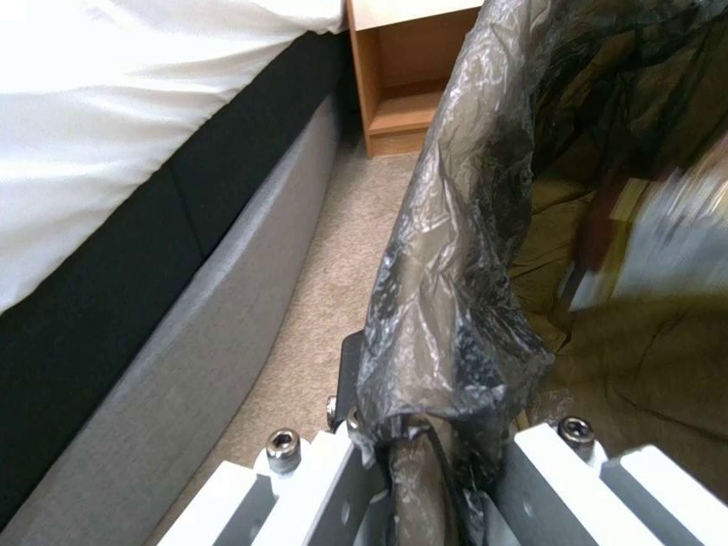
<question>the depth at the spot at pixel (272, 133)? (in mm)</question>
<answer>About 729 millimeters</answer>
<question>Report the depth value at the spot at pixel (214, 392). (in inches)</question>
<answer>About 23.0 inches</answer>
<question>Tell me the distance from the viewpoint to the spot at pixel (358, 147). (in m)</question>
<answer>About 1.178 meters</answer>
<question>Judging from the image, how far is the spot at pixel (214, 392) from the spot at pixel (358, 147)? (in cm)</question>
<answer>About 73.8 centimeters</answer>
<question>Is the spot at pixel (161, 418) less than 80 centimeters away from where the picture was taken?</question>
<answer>Yes</answer>
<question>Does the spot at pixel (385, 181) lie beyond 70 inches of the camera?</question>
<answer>No</answer>
